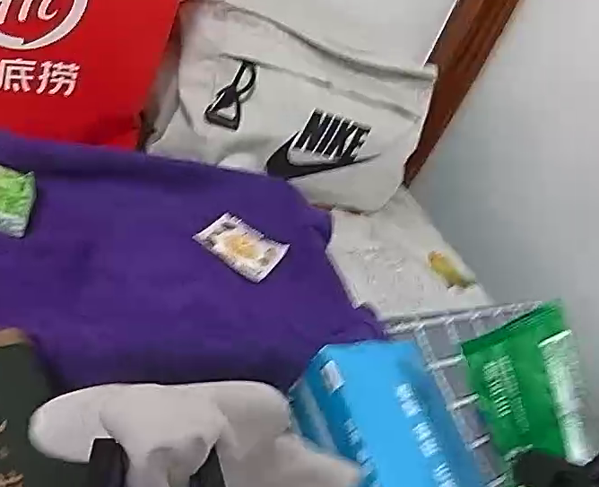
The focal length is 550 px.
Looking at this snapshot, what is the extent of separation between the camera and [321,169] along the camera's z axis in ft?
1.806

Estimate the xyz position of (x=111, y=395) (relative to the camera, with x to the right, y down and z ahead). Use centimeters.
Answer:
(-4.3, 3.5, 11.8)

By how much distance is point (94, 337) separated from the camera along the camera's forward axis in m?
0.281

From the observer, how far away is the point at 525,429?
23.8 cm

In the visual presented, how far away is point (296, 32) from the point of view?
19.33 inches

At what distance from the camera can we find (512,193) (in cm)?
76.9

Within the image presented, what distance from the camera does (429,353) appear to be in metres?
0.483

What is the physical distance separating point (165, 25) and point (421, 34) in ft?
1.613

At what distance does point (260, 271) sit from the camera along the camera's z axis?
0.446m

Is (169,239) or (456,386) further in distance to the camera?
(456,386)

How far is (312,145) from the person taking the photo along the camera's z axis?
0.529m

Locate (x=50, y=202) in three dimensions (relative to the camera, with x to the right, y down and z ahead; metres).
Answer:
(-0.190, -0.035, 0.396)

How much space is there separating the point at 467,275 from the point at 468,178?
0.708ft

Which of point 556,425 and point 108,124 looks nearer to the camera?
point 556,425

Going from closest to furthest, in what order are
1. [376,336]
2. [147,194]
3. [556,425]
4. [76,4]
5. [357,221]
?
[556,425] < [76,4] < [376,336] < [147,194] < [357,221]

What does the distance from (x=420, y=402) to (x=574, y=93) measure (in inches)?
21.81

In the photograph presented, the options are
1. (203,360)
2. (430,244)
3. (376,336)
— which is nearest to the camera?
(203,360)

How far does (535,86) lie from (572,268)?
0.252 metres

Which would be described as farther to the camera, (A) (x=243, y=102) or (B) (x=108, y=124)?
(A) (x=243, y=102)

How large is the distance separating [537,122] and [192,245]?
552 mm

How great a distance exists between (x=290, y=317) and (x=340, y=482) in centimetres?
28.1

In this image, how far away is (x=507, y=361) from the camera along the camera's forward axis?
246 mm

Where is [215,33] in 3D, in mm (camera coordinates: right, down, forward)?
(-65, -186, 460)
